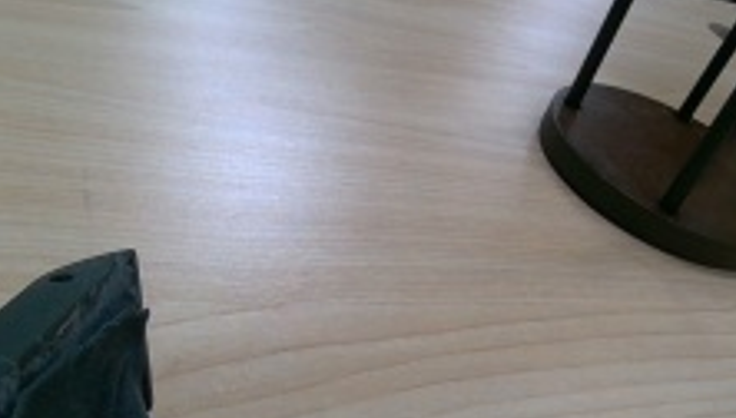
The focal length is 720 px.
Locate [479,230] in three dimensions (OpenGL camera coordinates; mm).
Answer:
(35, -7, -225)

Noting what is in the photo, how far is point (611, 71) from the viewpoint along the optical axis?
0.38 metres

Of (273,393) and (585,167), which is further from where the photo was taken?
(585,167)

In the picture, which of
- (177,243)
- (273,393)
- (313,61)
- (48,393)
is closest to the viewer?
(48,393)

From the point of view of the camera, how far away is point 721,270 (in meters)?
0.25

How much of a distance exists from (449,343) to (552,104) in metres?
0.15

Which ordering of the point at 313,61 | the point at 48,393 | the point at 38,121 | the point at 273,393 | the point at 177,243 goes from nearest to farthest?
the point at 48,393 → the point at 273,393 → the point at 177,243 → the point at 38,121 → the point at 313,61

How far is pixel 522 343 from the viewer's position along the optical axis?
0.19 metres

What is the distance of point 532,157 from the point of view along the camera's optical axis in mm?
275

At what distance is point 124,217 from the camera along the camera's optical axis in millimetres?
181

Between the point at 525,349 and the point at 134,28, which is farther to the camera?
the point at 134,28

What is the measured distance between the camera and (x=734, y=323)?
0.23m

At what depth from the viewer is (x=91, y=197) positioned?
0.18 meters

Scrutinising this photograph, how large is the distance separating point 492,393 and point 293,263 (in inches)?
2.36

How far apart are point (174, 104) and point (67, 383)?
16.8 cm

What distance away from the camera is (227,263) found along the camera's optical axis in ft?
0.59

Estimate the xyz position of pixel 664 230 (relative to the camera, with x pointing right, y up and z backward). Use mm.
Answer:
(103, -8, -248)

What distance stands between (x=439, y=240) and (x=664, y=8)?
1.300 feet

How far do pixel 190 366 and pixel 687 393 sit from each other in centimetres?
13.5

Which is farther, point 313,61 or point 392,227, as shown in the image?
point 313,61

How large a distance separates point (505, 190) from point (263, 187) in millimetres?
88

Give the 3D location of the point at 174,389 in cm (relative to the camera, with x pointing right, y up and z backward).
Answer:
(-3.9, -3.7, -14.5)

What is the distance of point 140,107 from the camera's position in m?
0.22
